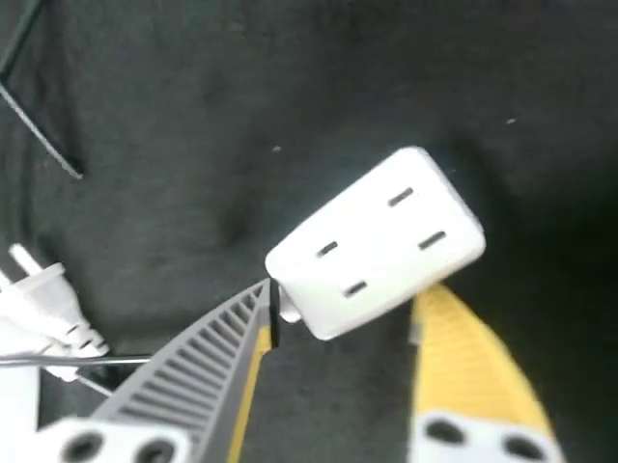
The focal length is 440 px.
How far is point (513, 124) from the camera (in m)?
0.10
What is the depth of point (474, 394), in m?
0.08
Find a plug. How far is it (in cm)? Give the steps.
Pixel: (400, 231)
Opposite edges: (295, 307), (455, 191)
Apparent size = √((455 - 295)² + (307 - 191)²) = 198 px
Real size ≈ 5.0 cm
Distance = focal length · real size / apparent size = 440 · 5.0 / 198 = 11.1 cm
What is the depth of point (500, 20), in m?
0.10
